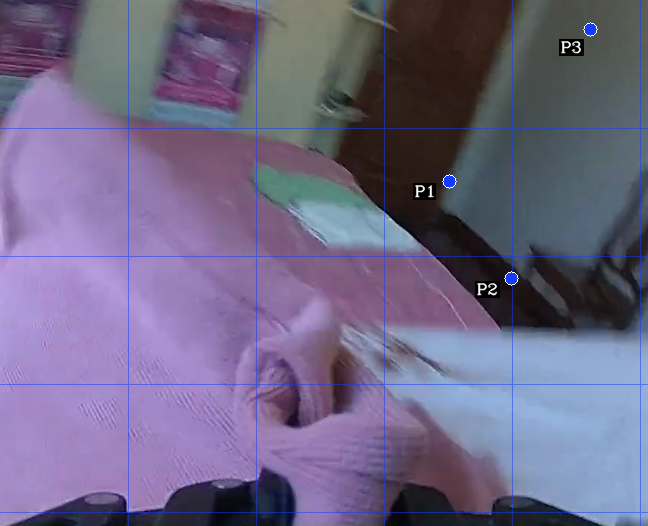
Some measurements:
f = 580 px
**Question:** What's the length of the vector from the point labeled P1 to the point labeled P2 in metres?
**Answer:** Approximately 0.8 m

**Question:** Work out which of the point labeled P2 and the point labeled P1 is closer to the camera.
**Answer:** The point labeled P2

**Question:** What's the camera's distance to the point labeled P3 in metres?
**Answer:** Approximately 2.7 m

